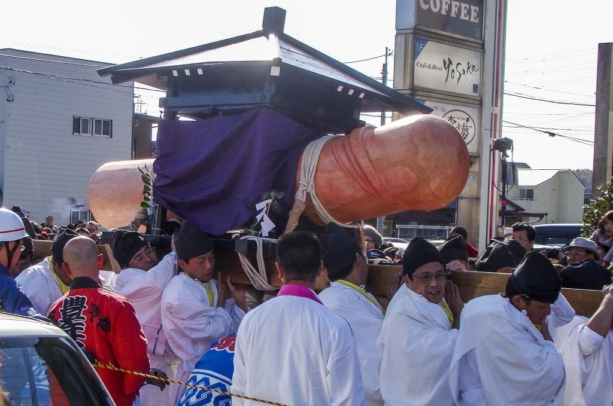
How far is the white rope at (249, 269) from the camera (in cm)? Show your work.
Edge pixels: (250, 235), (260, 290)
Actual span ≈ 36.5 cm
Apparent span = √((260 - 250)² + (290 - 235)²) = 56 px
Focal length ≈ 660 px
Depth = focal length × actual span / apparent span = 660 × 36.5 / 56 = 430.2 cm
